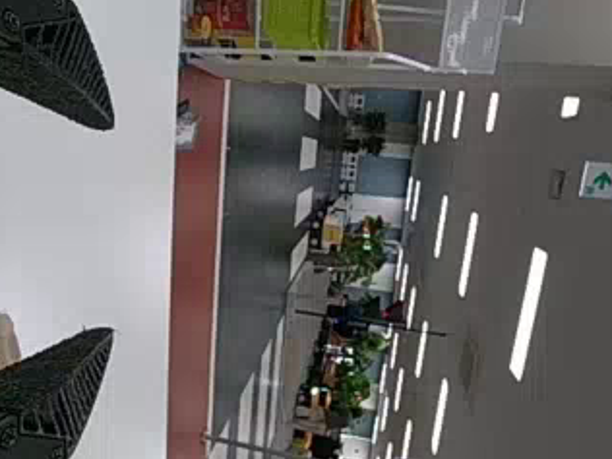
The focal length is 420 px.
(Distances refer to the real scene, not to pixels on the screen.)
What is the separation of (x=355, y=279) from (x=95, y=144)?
9356 millimetres

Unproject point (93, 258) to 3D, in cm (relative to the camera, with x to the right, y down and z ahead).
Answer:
(-21.1, 2.9, 40.2)

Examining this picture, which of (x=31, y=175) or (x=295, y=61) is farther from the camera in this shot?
(x=295, y=61)

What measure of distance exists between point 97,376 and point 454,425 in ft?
23.130

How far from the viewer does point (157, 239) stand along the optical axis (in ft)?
1.700

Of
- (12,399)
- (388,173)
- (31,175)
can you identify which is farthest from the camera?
(388,173)

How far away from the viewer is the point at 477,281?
19.546 feet

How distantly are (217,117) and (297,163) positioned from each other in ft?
11.669

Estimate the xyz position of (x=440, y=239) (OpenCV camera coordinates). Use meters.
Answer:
(2.745, 0.199, 8.827)

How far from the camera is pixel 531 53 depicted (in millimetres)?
1882

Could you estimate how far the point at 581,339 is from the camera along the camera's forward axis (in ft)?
10.389

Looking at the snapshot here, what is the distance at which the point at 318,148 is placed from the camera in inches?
342.78

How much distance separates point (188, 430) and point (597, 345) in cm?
295.8

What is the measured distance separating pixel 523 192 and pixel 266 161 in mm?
2769

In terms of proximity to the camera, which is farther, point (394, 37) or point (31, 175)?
point (394, 37)

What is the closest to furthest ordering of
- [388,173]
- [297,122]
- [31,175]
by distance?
[31,175] → [297,122] → [388,173]

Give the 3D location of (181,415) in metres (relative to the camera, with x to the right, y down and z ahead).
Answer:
(-0.897, 1.332, 2.937)

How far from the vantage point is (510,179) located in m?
5.121

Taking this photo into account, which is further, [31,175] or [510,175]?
[510,175]

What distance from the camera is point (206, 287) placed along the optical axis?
10.501 ft

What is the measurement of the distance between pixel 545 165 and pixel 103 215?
4.543m

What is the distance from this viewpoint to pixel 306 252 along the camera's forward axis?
29.587 feet

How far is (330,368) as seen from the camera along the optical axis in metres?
11.182
